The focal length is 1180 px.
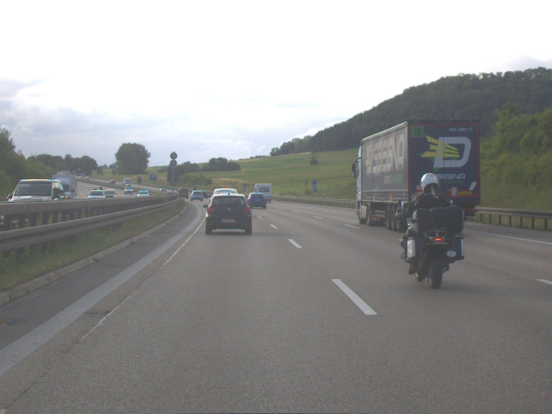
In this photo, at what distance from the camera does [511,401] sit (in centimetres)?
865

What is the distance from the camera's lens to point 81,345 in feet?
38.2

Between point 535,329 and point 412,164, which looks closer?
point 535,329

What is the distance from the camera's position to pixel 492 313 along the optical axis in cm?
1492

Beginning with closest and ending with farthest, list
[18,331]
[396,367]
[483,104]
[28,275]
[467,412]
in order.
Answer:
[467,412]
[396,367]
[18,331]
[28,275]
[483,104]

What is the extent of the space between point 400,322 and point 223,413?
5953 mm

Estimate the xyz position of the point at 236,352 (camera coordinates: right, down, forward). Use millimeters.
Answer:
(-376, 1372, 11241)

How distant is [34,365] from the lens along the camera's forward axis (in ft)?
33.9

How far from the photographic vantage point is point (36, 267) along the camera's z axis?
19620 millimetres

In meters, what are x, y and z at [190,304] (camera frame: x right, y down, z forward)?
(-1.15, 1.30, 15.88)

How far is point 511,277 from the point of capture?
2070 cm

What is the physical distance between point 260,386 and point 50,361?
2232 millimetres

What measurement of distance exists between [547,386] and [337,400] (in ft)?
5.88

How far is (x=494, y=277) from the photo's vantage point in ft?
68.0

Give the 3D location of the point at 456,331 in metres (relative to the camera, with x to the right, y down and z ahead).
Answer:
(1.96, 1.35, 12.89)

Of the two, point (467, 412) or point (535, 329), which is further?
point (535, 329)

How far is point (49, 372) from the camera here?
988 cm

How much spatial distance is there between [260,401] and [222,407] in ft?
1.37

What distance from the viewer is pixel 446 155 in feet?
133

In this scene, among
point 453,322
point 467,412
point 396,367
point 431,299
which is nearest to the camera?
point 467,412

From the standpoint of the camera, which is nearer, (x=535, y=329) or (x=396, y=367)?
(x=396, y=367)

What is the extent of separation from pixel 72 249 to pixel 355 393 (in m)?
15.8

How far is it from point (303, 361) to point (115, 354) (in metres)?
1.79
